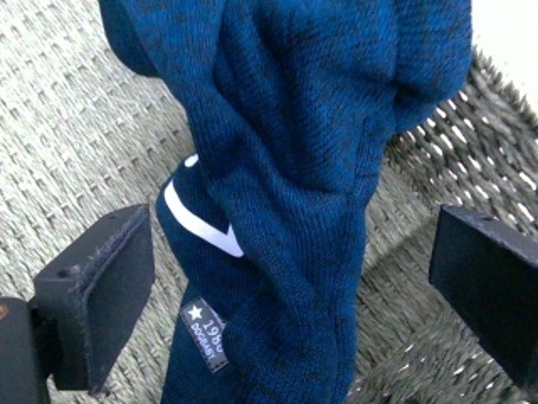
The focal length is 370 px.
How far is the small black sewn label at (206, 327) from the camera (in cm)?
19.3
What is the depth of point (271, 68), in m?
0.111
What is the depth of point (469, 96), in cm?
13.5
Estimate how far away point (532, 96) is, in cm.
11.7
